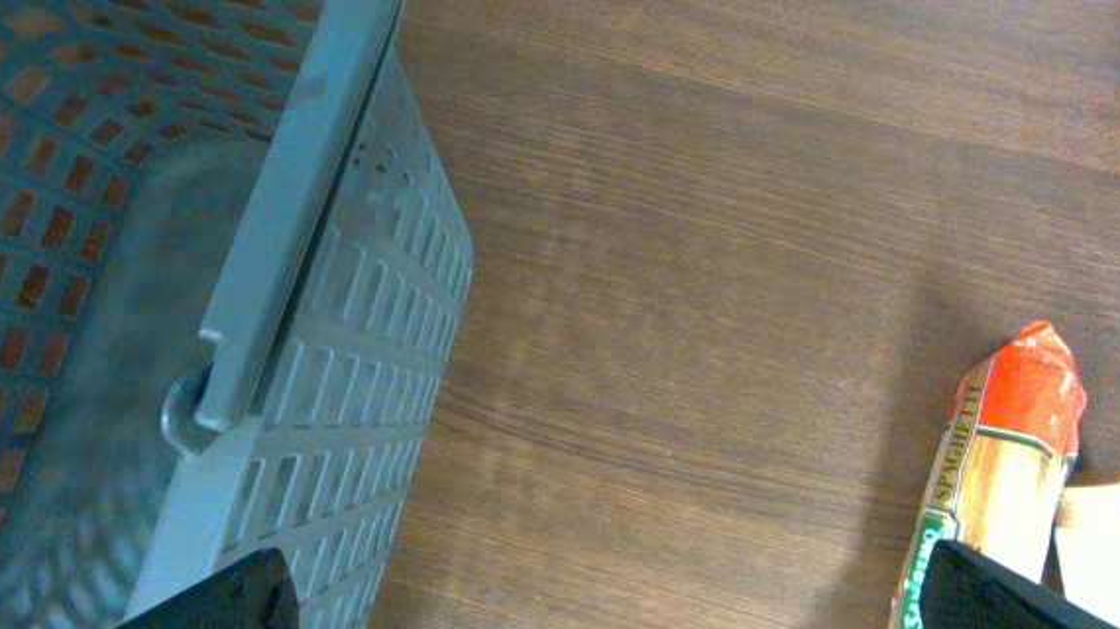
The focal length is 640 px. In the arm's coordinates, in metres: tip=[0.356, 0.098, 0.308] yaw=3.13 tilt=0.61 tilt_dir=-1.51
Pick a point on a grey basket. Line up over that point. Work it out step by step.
Grey basket: pixel (203, 99)
Spot straight below the gripper: (638, 484)
Error right in the picture: about -0.264 m
Error up in the picture: about 0.230 m
Picture right, in the arm's axes = (cos(yaw), sin(yaw)) = (cos(3.13), sin(3.13)) = (-1.000, 0.012)
Picture up, in the arm's axes = (-sin(yaw), cos(yaw)) = (-0.012, -1.000)
Move = error right * picture right + error up * picture up = -0.264 * (-1.000, 0.012) + 0.230 * (-0.012, -1.000) = (0.261, -0.233) m
New position = tip + move = (0.356, 0.098) + (0.261, -0.233) = (0.617, -0.135) m
Length of the move = sqrt(0.261^2 + (-0.233)^2) = 0.350 m
Already lined up (within 0.02 m)? 0.350 >= 0.02, so no
